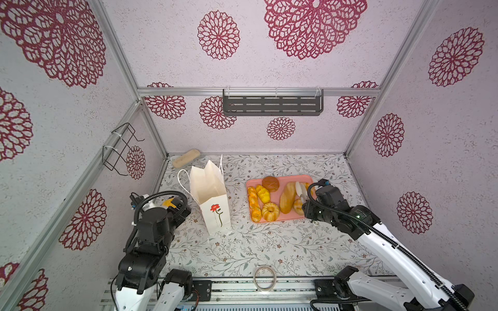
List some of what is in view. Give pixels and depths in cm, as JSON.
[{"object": "short twisted fake bread", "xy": [263, 193], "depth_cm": 100.6}, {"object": "clear tape roll", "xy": [274, 273], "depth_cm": 78.0}]
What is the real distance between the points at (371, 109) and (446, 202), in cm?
55.2
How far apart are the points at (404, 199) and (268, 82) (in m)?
0.813
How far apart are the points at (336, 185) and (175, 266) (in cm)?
90.9
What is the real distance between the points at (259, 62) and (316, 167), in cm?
66.9
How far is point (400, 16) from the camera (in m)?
0.737
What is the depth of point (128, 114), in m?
0.894
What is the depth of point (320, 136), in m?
1.192
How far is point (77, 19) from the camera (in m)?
0.637
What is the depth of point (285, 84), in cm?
94.3
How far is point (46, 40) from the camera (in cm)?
53.8
